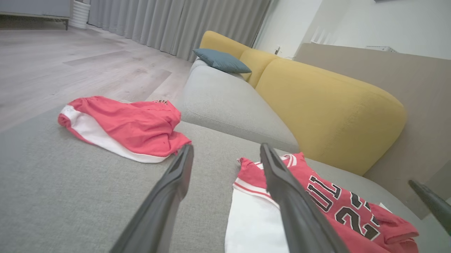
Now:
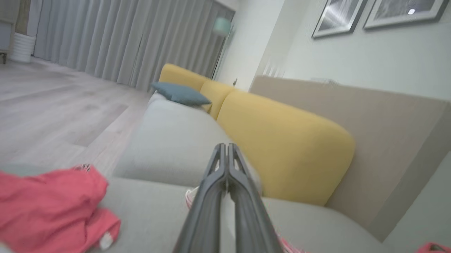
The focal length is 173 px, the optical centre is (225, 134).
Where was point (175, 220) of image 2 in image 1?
[229, 152]
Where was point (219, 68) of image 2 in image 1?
[260, 36]
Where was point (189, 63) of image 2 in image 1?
[229, 31]
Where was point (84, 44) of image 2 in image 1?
[130, 11]
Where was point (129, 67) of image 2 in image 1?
[171, 35]
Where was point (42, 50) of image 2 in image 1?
[95, 18]
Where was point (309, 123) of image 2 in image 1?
[359, 90]
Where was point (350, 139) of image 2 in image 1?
[403, 111]
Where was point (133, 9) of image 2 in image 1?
out of view
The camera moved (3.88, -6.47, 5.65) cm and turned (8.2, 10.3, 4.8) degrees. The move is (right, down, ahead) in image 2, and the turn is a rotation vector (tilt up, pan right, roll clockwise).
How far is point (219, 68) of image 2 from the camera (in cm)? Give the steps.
Same point in image 1: (260, 36)
Lens distortion: small
With the camera's turn undone = (260, 36) rotated by (-8.2, -10.3, -4.8) degrees = (221, 67)
Disparity in x = 221 - 219 = 2 px, too small to triangulate
Estimated depth: about 327.3 cm
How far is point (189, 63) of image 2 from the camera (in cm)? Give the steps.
Same point in image 1: (229, 31)
Lens distortion: small
With the camera's turn undone = (229, 31) rotated by (-8.2, -10.3, -4.8) degrees = (191, 62)
Disparity in x = 191 - 189 = 2 px, too small to triangulate
Estimated depth: about 342.3 cm
